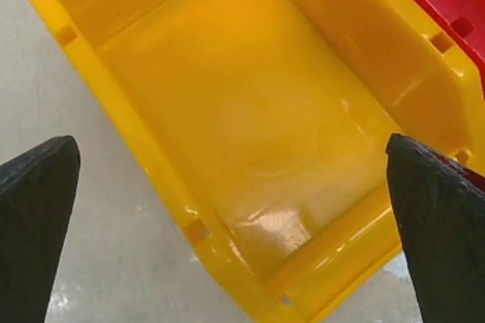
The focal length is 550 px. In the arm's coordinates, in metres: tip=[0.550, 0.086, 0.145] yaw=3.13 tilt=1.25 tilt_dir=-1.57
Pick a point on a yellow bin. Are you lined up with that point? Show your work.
Yellow bin: at (257, 60)
Going straight down, the gripper lands at: (246, 211)
Error right in the picture ≈ 0.006 m
Error up in the picture ≈ 0.076 m
Picture right, in the arm's axes = (cos(yaw), sin(yaw)) = (cos(3.13), sin(3.13)) = (-1.000, 0.012)
Picture up, in the arm's axes = (-sin(yaw), cos(yaw)) = (-0.012, -1.000)
Move = error right × picture right + error up × picture up = 0.006 × (-1.000, 0.012) + 0.076 × (-0.012, -1.000) = (-0.007, -0.076) m
New position = tip + move = (0.550, 0.086) + (-0.007, -0.076) = (0.543, 0.010) m
Length of the move = √((-0.007)² + (-0.076)²) = 0.076 m
Lined up (within 0.02 m)? 0.076 ≥ 0.02, so no
